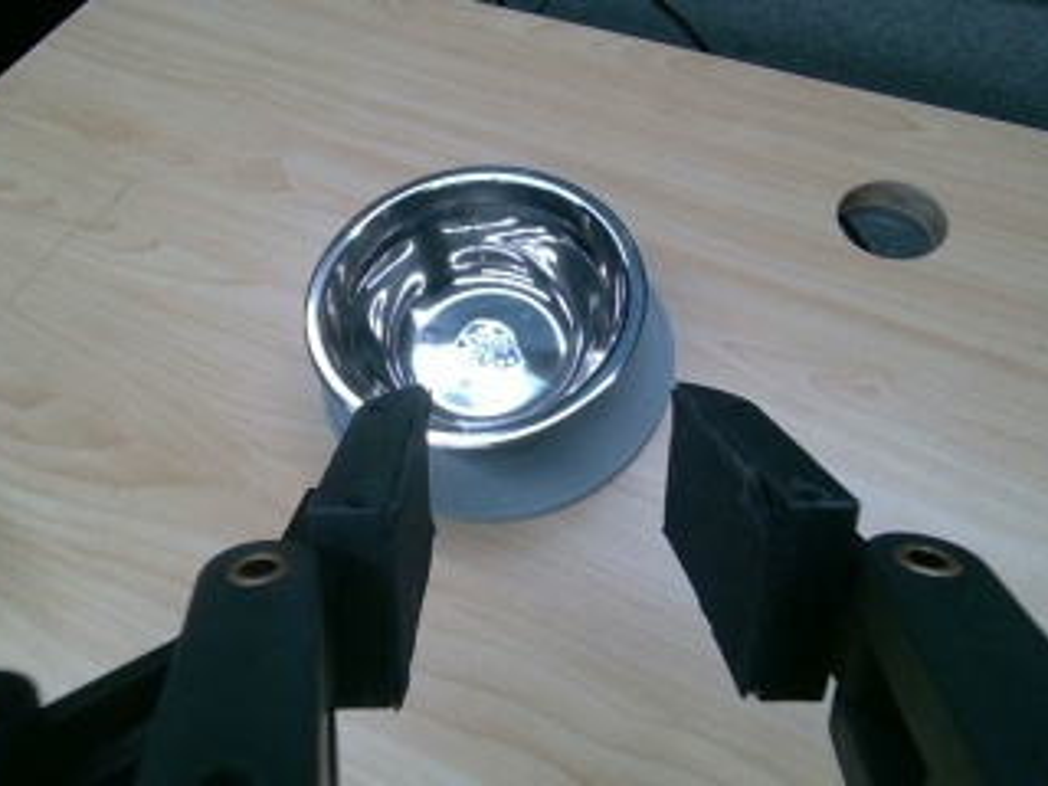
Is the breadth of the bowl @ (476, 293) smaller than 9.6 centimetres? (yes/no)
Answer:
No
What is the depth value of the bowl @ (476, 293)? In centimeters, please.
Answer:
32.9 centimetres
